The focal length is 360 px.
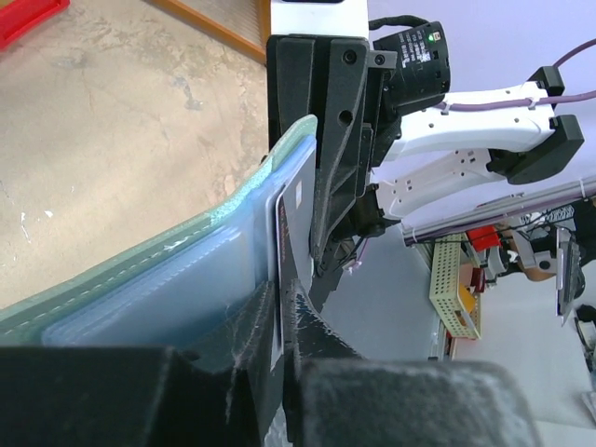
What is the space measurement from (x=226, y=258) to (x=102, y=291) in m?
0.038

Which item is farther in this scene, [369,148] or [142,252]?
[369,148]

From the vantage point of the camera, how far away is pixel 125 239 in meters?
0.416

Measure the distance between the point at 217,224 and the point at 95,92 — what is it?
427mm

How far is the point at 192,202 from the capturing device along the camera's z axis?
1.650 feet

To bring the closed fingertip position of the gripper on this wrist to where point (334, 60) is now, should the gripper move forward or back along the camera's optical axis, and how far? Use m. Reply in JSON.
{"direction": "forward", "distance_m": 0.052}

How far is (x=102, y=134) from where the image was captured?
0.429 meters

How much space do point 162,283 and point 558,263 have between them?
2.751 ft

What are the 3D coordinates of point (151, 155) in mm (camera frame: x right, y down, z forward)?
(-198, -94, 472)

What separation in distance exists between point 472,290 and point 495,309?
2.389m

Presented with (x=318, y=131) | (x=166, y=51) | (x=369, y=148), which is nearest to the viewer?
(x=318, y=131)

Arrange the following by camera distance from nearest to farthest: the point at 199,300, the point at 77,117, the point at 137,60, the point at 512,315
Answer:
the point at 199,300, the point at 77,117, the point at 137,60, the point at 512,315

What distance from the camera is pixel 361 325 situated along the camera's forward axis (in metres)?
0.736

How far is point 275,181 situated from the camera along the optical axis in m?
0.135

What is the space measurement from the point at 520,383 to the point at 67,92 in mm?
3117

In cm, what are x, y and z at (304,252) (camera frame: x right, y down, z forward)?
(0.1, 1.3, 18.8)

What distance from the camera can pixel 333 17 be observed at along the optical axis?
0.692 feet

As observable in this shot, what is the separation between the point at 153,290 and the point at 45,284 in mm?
330

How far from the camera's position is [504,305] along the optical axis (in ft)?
10.193

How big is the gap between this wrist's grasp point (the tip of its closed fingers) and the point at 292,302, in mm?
29

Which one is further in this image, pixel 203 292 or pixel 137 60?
pixel 137 60

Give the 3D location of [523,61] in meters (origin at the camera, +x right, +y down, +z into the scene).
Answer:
(0.425, -0.317, 0.688)

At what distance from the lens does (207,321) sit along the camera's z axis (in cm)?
11.3

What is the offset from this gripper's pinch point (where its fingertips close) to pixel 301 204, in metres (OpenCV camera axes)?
(0.008, -0.035, 0.017)

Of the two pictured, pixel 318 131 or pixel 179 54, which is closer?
pixel 318 131

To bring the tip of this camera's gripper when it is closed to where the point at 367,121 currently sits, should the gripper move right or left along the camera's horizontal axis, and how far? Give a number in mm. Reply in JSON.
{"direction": "right", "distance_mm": 51}

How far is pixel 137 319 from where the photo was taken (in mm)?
89
